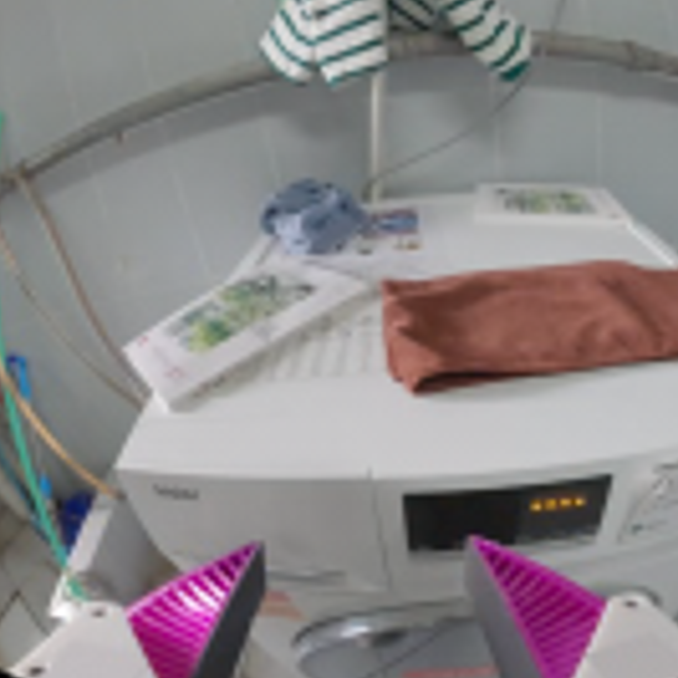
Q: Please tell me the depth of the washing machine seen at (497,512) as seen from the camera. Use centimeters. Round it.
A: That's 26 centimeters.
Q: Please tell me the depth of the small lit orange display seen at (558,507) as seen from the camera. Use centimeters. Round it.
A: That's 25 centimeters.
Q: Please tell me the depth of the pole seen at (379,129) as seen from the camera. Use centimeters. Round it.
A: That's 64 centimeters.
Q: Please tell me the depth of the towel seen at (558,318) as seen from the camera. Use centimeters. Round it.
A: That's 35 centimeters.
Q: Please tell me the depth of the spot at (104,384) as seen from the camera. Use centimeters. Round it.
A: That's 112 centimeters.
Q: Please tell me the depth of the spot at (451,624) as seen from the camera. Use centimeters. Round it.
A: That's 34 centimeters.
